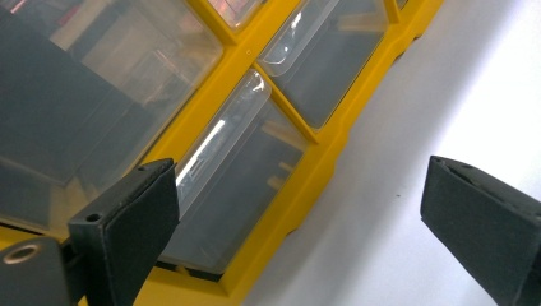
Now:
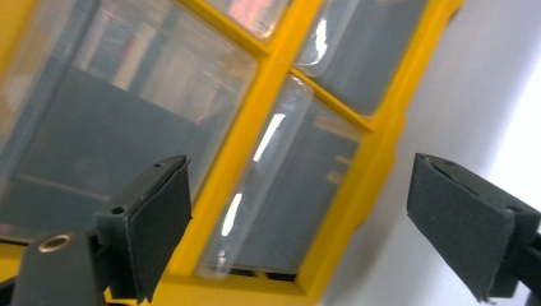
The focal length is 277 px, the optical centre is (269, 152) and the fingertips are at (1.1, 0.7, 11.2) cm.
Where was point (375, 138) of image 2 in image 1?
[319, 150]
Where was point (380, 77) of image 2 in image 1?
[332, 94]
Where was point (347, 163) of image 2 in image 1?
[289, 170]
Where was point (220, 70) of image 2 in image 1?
[179, 51]
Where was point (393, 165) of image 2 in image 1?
[331, 178]
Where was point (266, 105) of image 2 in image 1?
[222, 94]
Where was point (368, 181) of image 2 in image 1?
[305, 190]
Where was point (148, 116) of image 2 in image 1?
[86, 83]
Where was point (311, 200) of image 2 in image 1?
[249, 202]
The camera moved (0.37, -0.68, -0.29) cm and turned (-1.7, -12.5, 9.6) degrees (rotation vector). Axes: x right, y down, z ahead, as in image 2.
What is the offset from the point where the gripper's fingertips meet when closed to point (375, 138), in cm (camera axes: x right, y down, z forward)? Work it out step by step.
In image 1: (319, 150)
Lens distortion: small
Corrected for the turn = (319, 150) rotated by (1.7, 12.5, -9.6) degrees = (383, 127)
Shift in y = 127 - 138 = -11 px
Pixels from centre = 127 - 152 = -25 px
Depth = (focal length * move down - pixels from centre * move ahead) / shift = (277 * (-0.68) - (-25) * (-0.29)) / (-11) = (-188.36 - 7.25) / (-11) = -195.61 / (-11) = 17.8 cm
Right of the camera = (x - centre x) * depth / focal length = (375 - 269) * 17.8 / 277 = 6.8 cm
Down from the camera = (y - centre y) * depth / focal length = (138 - 152) * 17.8 / 277 = -0.9 cm
Offset = (right, down, depth) - fingertips = (6.8, -0.9, 17.8) - (1.1, 0.7, 11.2) = (5.7, -1.6, 6.6) cm
Is that point where the fingertips would close? no
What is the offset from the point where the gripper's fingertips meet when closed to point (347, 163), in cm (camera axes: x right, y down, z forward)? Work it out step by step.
In image 1: (289, 170)
Lens distortion: small
Corrected for the turn = (289, 170) rotated by (1.7, 12.5, -9.6) degrees = (354, 153)
Shift in y = 153 - 163 = -10 px
Pixels from centre = 153 - 152 = 1 px
Depth = (focal length * move down - pixels from centre * move ahead) / shift = (277 * (-0.68) - 1 * (-0.29)) / (-10) = (-188.36 - (-0.29)) / (-10) = -188.07 / (-10) = 18.8 cm
Right of the camera = (x - centre x) * depth / focal length = (347 - 269) * 18.8 / 277 = 5.3 cm
Down from the camera = (y - centre y) * depth / focal length = (163 - 152) * 18.8 / 277 = 0.7 cm
Offset = (right, down, depth) - fingertips = (5.3, 0.7, 18.8) - (1.1, 0.7, 11.2) = (4.2, 0.0, 7.6) cm
Is that point where the fingertips would close? no
